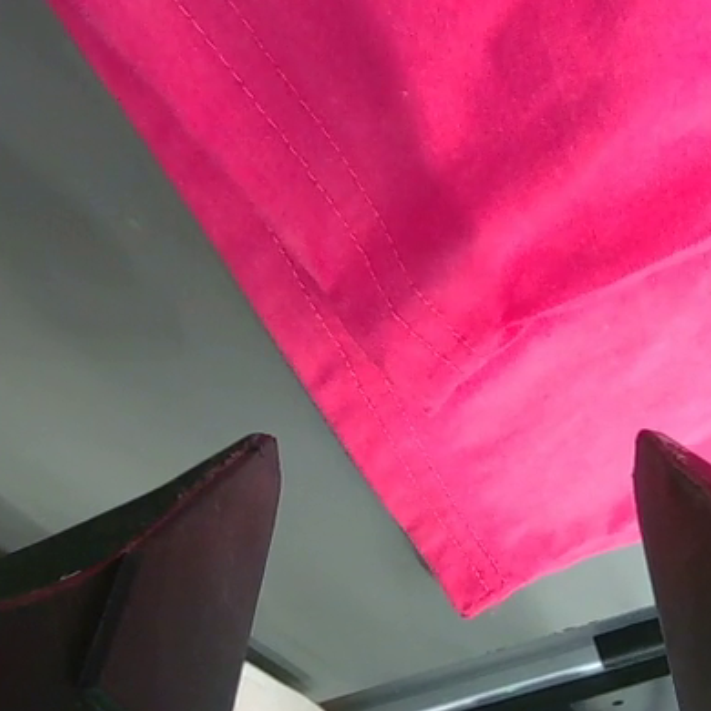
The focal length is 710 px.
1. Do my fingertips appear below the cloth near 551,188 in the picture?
yes
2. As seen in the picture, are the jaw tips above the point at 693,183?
no
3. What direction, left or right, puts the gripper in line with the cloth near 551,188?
right
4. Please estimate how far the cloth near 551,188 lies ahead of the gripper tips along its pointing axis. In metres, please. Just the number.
0.042
